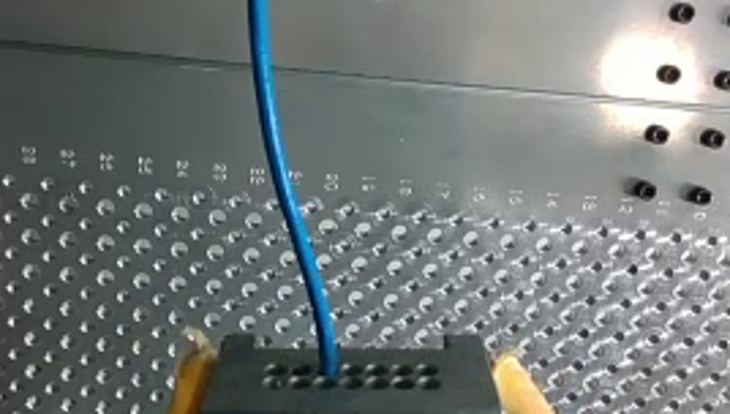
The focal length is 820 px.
The surface at <725, 17> and the surface at <126, 235>: distance in millimeters? 329 millimeters
please estimate depth for the surface at <725, 17>
[millimeters] 428 millimeters
How far from the surface at <543, 232> is the surface at <175, 192> in millimeters? 200 millimeters
What's the depth of the surface at <695, 401> in this frame in millimeters? 479 millimeters
Measure the straight-line distance from the surface at <224, 4> to the surface at <619, 200>. [millimeters] 231 millimeters
